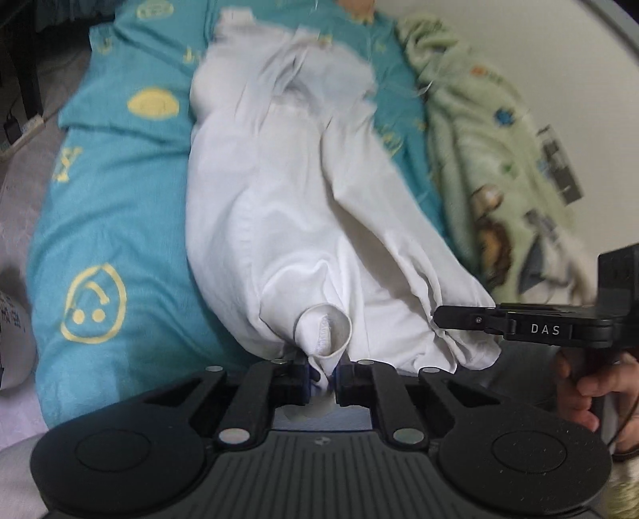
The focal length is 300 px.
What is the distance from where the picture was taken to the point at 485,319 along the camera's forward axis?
218mm

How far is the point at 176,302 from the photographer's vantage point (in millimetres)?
248

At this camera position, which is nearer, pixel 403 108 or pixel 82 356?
pixel 82 356

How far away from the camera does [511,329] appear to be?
19.7 cm

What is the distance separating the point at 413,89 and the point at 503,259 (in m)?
0.55

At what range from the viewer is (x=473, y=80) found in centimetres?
53.9

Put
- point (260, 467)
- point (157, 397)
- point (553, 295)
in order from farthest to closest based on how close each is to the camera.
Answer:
point (553, 295) → point (157, 397) → point (260, 467)

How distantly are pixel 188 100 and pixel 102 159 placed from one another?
141 millimetres

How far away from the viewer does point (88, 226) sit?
0.717ft

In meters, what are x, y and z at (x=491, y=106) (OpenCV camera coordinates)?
(0.384, -0.394, 0.515)

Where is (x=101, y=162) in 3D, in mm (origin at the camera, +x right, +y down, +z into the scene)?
(-238, -125, 236)

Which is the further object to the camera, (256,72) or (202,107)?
(256,72)

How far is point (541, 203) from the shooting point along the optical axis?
48.4 cm

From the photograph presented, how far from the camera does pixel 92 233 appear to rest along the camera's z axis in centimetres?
22.0

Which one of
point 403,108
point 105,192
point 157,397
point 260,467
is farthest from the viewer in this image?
point 403,108

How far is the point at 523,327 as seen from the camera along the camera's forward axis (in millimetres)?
188

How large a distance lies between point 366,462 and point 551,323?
0.649 ft

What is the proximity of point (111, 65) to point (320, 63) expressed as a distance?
33.9 cm

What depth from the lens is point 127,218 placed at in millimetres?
242

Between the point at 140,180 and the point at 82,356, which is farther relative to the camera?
the point at 140,180

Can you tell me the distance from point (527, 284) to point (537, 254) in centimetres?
5.8

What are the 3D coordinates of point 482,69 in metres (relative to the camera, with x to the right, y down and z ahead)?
(0.415, -0.544, 0.544)

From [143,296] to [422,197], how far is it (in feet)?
1.53
